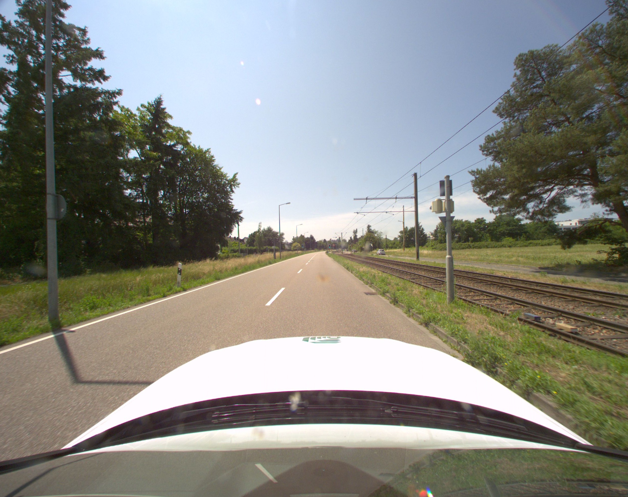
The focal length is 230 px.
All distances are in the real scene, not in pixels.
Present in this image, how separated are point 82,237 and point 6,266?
11.8 m

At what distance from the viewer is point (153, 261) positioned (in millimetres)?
27144

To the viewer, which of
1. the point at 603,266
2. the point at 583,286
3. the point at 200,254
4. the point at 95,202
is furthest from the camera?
the point at 200,254

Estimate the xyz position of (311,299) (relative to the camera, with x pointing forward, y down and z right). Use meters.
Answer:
(7.32, 1.60, -0.23)

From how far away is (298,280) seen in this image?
12.0 m

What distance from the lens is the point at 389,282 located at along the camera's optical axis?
359 inches

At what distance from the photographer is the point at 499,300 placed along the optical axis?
8.11 m

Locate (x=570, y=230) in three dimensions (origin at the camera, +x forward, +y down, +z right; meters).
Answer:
(16.78, -1.15, 18.02)

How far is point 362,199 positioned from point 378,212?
2418mm

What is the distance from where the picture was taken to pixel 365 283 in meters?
10.3

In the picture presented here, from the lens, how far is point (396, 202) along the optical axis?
90.4 ft

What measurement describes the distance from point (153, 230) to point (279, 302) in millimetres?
26660

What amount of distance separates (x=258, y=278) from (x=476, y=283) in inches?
446

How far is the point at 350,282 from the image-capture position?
11002 mm

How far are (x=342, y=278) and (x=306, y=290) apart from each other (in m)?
3.93

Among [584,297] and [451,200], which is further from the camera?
[584,297]

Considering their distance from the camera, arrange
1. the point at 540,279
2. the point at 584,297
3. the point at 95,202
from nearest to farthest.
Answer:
the point at 584,297 < the point at 540,279 < the point at 95,202

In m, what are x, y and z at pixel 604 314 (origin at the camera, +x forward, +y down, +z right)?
(5.96, 1.68, 7.27)

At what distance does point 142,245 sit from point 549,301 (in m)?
33.9

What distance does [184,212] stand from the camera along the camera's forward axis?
33.4 meters

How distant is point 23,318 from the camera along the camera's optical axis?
18.0ft

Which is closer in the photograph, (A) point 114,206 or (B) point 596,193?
(B) point 596,193
